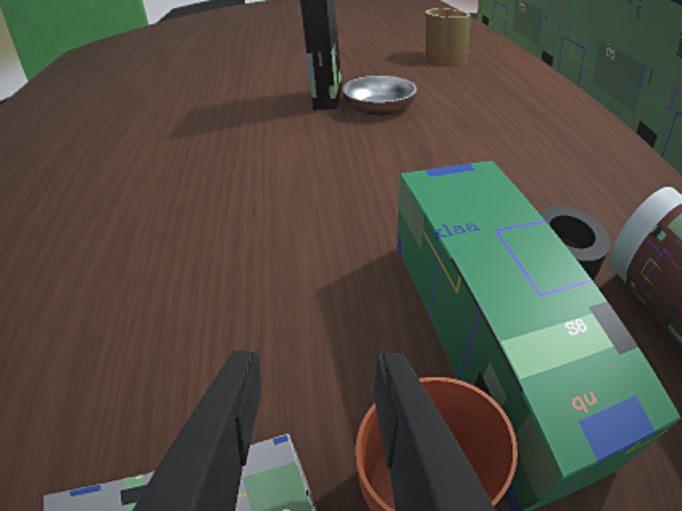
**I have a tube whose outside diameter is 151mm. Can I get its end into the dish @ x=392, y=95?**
No.

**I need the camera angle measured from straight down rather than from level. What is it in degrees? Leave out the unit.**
47

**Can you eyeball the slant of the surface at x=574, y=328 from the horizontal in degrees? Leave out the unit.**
0

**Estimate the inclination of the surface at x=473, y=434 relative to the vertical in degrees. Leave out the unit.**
6

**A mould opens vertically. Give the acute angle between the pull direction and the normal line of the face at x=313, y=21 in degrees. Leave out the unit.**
90

